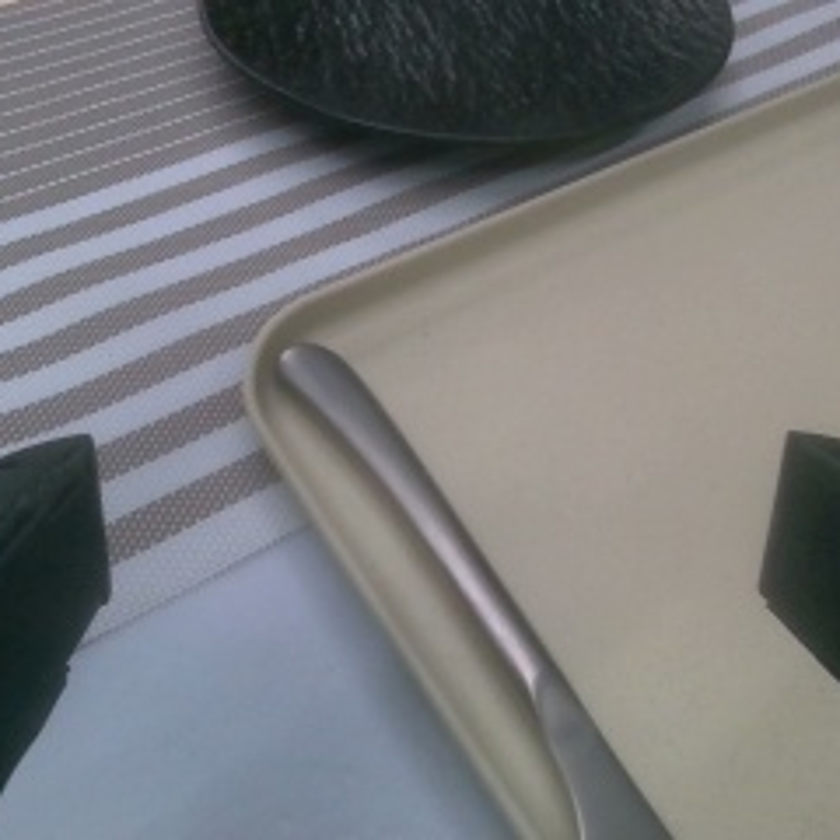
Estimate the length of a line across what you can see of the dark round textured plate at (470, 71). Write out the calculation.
Physical span ~ 16.8 cm
Opposite edges: (243, 71), (715, 71)
Span in the image = 715 - 243 = 472 px
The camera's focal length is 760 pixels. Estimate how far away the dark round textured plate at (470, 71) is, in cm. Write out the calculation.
Distance = focal length * physical span / span in the image = 760 * 16.8 / 472 = 27.1 cm
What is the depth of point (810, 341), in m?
0.217
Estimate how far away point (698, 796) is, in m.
0.147
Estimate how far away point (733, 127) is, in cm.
26.3
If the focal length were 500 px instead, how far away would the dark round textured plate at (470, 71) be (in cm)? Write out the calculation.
Distance = focal length * physical span / span in the image = 500 * 16.8 / 472 = 17.8 cm
